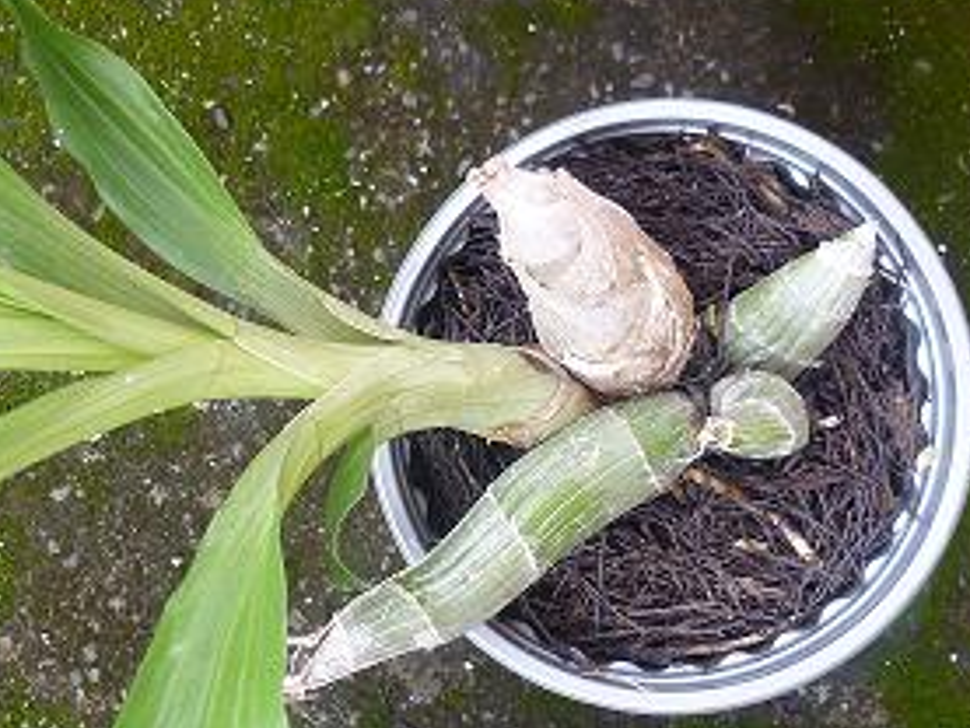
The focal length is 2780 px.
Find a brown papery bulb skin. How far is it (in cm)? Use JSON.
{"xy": [590, 281], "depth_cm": 69.1}
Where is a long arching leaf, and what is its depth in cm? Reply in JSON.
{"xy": [148, 155], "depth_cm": 68.6}
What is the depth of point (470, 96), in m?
0.947
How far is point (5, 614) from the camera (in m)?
1.014
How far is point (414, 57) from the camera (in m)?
0.952
